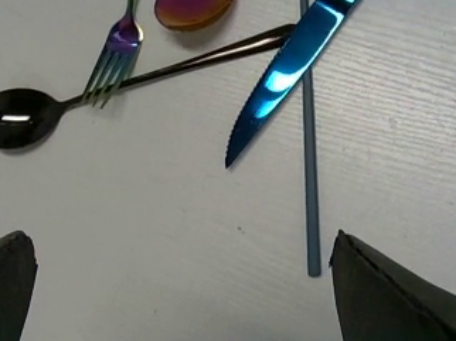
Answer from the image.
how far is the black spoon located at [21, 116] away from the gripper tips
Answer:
233 mm
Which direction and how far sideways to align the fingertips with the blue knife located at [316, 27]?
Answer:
right: 66 mm
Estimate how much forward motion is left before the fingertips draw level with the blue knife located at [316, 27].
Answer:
177 mm
